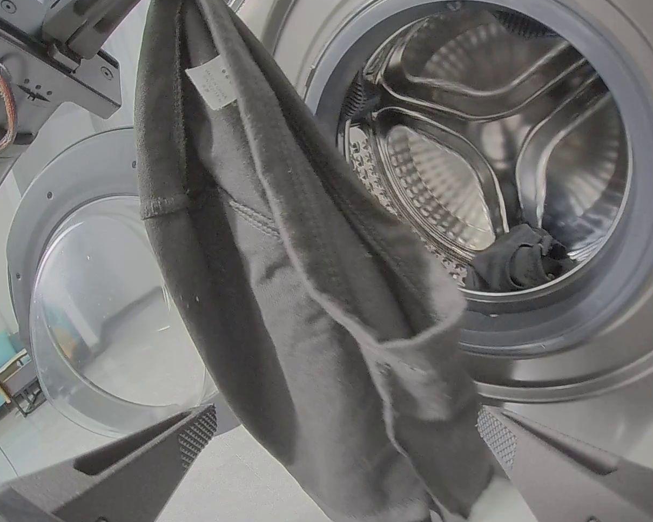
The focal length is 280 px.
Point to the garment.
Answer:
(298, 287)

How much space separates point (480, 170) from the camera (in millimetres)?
419

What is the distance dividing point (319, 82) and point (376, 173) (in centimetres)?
34.4

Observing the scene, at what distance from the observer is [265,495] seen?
48.0cm

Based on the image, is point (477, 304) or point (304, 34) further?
point (477, 304)

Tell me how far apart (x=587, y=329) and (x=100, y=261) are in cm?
50.0

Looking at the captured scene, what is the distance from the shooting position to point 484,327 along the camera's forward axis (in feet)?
0.862

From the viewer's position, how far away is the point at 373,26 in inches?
6.72

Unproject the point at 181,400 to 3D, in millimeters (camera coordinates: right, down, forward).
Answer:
(-217, 205, 364)

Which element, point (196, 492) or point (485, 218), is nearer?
point (485, 218)

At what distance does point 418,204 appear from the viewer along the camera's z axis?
55.5 centimetres

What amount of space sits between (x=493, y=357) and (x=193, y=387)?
388 millimetres

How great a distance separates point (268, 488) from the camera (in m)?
0.495

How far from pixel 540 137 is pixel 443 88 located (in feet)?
0.573

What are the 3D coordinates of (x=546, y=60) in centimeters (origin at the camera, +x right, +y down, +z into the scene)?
(30.5, -28.7, 27.7)

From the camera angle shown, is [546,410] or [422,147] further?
[422,147]

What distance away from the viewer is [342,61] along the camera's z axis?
0.207 meters

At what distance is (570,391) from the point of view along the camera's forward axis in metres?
0.194
